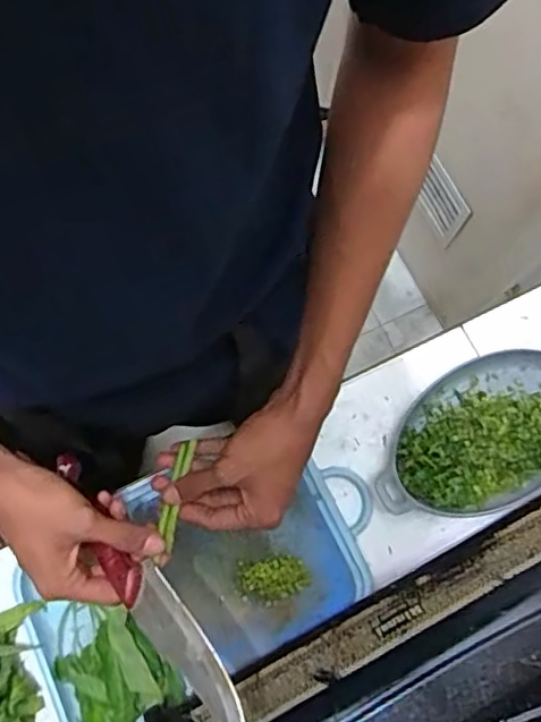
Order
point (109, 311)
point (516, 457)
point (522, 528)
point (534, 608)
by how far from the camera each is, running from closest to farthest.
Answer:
point (109, 311)
point (534, 608)
point (522, 528)
point (516, 457)

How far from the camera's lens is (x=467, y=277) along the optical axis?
118.4cm

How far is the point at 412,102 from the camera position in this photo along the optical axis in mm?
363

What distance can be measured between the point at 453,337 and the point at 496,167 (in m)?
0.426

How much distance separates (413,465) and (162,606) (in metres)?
0.281

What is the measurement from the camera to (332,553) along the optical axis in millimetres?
618

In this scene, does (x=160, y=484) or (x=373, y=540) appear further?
(x=373, y=540)

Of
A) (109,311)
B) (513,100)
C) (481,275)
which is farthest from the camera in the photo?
(481,275)

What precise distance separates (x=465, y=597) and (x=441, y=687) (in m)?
0.071

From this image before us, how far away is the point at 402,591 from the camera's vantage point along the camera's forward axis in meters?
0.576

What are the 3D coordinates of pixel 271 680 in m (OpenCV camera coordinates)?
(0.001, 0.263, 0.557)

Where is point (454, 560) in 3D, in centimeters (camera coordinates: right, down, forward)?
(16.0, 17.3, 57.9)

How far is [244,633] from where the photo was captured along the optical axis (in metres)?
0.596

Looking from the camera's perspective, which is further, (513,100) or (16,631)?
(513,100)

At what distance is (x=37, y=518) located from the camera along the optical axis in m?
0.452

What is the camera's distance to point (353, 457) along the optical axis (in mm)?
657

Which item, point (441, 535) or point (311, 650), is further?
point (441, 535)

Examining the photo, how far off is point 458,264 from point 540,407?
0.603 m

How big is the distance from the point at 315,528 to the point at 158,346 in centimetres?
32.5

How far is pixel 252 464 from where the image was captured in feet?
1.561

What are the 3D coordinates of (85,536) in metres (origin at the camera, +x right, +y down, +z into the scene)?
(-0.130, 0.122, 0.462)

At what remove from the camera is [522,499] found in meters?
0.640

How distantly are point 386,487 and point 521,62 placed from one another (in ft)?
1.899
